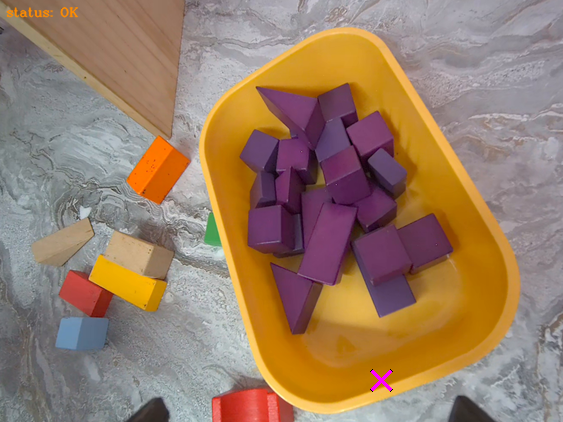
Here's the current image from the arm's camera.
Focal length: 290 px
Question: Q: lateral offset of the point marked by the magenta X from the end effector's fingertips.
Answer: 4.6 cm to the right

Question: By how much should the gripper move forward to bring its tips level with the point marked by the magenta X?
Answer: 5.9 cm

